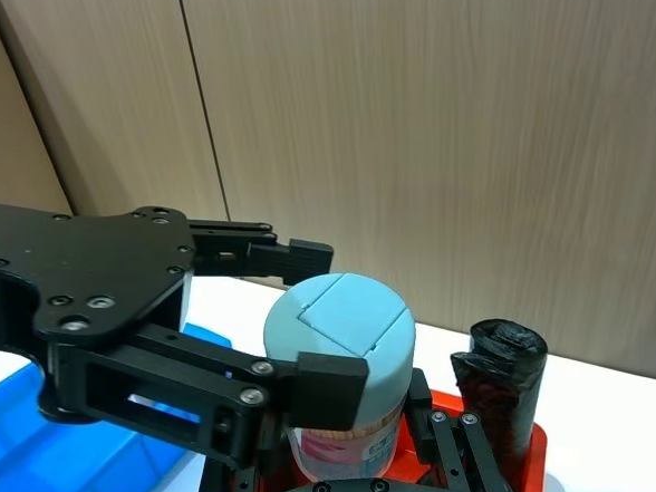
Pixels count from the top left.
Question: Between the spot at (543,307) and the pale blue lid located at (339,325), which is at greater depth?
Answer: The spot at (543,307)

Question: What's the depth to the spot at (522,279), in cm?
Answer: 46.4 cm

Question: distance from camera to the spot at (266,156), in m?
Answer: 0.558 m

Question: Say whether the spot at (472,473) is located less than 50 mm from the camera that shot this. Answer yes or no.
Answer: No

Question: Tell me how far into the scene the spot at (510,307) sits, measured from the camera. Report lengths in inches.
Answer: 19.2 in

